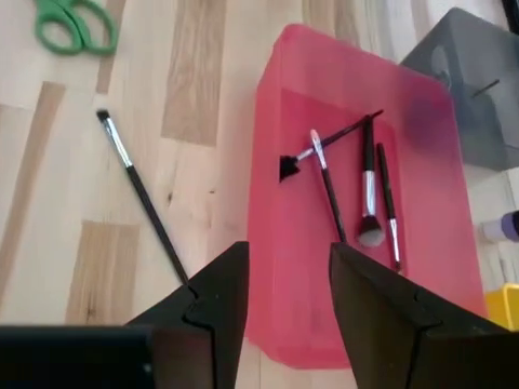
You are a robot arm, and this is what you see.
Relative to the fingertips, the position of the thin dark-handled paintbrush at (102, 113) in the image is higher.
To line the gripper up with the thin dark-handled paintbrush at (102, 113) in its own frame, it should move 12.7 cm to the left and 2.1 cm up.
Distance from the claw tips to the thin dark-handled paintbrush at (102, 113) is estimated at 21.4 cm.
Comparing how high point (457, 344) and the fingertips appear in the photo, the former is lower.
